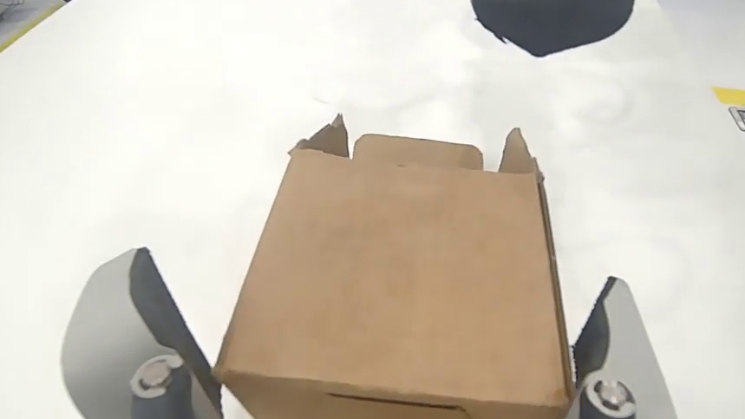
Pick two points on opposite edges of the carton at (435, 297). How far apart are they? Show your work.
Real size ~ 7.8 cm
Opposite edges: (243, 283), (562, 307)
Size in the image = sqrt((562 - 243)**2 + (307 - 283)**2) = 320 px
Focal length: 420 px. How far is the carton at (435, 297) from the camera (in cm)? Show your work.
Distance = focal length * real size / size in the image = 420 * 7.8 / 320 = 10.2 cm
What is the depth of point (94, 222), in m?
0.224
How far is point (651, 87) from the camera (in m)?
0.321
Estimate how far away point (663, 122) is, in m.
0.294
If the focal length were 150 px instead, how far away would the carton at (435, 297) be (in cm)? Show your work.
Distance = focal length * real size / size in the image = 150 * 7.8 / 320 = 3.7 cm
